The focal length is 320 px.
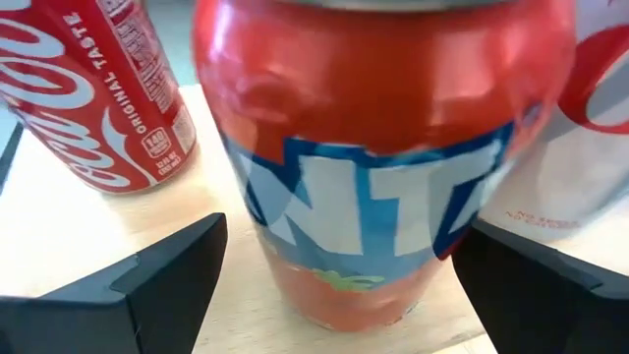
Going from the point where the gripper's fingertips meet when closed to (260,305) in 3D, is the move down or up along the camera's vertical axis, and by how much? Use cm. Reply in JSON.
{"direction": "down", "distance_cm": 3.5}

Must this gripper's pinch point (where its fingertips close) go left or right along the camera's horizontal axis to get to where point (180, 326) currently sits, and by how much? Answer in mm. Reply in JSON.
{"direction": "left", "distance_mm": 43}

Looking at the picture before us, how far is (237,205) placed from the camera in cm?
15.9

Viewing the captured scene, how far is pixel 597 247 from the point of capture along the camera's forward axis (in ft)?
0.464

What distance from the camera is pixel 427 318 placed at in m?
0.127

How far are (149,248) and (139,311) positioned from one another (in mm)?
19

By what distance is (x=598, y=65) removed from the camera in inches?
3.12

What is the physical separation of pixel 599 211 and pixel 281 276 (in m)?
0.131

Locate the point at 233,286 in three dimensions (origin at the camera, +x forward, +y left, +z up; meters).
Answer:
(0.137, 0.035, -0.047)

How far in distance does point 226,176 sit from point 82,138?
2.56 inches

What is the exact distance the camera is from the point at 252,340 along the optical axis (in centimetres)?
12.4

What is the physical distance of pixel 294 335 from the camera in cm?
12.5

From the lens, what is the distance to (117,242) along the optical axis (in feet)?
0.493

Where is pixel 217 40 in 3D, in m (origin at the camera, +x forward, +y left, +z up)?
(0.049, 0.015, 0.021)

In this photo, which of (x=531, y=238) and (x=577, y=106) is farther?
(x=531, y=238)

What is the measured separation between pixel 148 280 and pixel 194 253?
0.059ft

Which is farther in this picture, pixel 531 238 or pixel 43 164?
pixel 43 164

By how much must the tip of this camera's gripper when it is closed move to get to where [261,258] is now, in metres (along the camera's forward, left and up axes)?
(0.034, 0.034, -0.018)

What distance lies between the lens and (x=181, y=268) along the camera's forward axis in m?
0.076

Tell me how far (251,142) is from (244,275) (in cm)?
10.1

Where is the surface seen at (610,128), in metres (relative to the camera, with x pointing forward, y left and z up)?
(0.090, -0.084, 0.014)

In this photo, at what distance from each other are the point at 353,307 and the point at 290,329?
0.043 m

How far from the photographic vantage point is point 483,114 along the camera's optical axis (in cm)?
4.7

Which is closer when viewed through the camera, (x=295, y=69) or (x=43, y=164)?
(x=295, y=69)

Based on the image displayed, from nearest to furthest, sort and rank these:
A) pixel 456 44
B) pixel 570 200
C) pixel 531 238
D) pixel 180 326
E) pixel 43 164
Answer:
pixel 456 44
pixel 180 326
pixel 570 200
pixel 531 238
pixel 43 164

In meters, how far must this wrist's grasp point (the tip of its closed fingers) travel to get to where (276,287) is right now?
0.047

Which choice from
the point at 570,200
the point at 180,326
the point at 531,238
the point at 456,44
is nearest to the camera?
the point at 456,44
